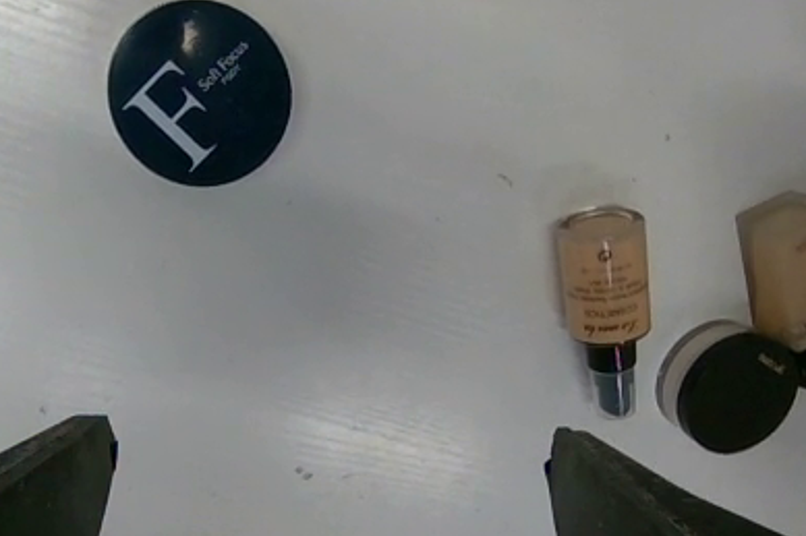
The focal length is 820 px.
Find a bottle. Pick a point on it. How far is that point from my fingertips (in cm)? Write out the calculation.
Where the fingertips would meet: at (325, 440), depth ≈ 14.9 cm
Bottle: at (599, 243), depth ≈ 33.6 cm
Ahead = object depth - fingertip depth = 33.6 - 14.9 = 18.7 cm
Right of the fingertips ≈ 10.6 cm
Down from the fingertips ≈ -6.0 cm
Straight-line distance = √(ahead² + right² + down²) = √(18.7² + 10.6² + (-6.0)²) = 22.3 cm
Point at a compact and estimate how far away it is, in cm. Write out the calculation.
Location: (728, 381)
Edges: (668, 358), (787, 417)
Size in the image = √((787 - 668)² + (417 - 358)²) = 133 px
True size ≈ 6.8 cm
Distance from the camera = focal length × true size / size in the image = 820 × 6.8 / 133 = 41.9 cm
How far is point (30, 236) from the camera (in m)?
0.308
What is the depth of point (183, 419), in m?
0.352
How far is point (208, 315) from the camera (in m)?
0.337
